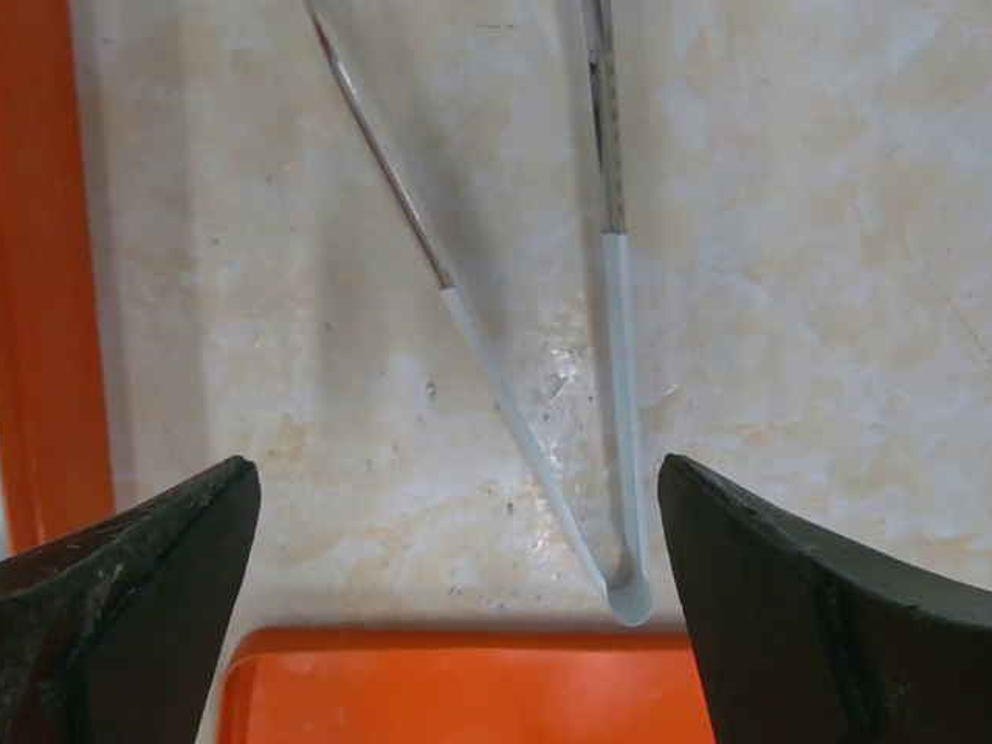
> For alignment with the orange compartmented box seen at (323,685), is a left correction of the hand required? Format: JSON
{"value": true}
